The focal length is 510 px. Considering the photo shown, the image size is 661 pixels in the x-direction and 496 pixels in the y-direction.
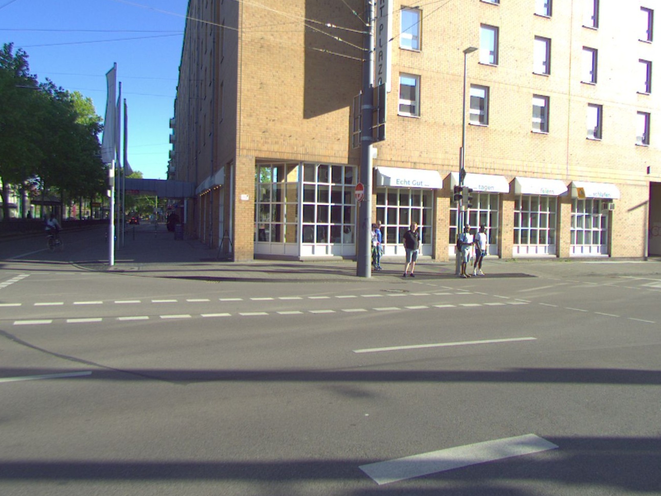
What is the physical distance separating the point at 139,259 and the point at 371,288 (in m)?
10.5

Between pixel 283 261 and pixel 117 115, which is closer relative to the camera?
pixel 283 261

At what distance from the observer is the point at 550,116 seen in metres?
25.7

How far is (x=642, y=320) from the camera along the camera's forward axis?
958 centimetres

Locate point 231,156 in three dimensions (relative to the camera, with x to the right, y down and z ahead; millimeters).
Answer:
(-4002, -3562, 20210)

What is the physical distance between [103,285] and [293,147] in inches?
384

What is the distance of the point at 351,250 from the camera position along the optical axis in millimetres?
21386

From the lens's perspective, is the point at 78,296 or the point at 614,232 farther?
the point at 614,232

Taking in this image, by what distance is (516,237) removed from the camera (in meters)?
26.9

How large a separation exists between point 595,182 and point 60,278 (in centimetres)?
2512

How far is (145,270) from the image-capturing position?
16.0 m

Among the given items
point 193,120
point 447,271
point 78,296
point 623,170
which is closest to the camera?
point 78,296

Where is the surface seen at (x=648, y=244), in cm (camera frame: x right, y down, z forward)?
(1747, -22, 2922)

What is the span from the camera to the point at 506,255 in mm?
24729

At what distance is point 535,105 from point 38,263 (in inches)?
902

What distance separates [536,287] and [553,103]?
47.0 ft

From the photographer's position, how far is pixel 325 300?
36.0ft

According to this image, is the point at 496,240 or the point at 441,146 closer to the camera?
the point at 441,146

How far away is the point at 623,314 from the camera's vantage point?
397 inches

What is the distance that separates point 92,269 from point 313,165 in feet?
29.9

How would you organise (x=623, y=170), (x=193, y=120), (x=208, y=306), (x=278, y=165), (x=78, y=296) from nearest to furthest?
(x=208, y=306), (x=78, y=296), (x=278, y=165), (x=623, y=170), (x=193, y=120)

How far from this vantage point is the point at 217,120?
25.0 metres

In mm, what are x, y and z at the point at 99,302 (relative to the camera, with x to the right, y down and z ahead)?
(-4340, 990, 9373)
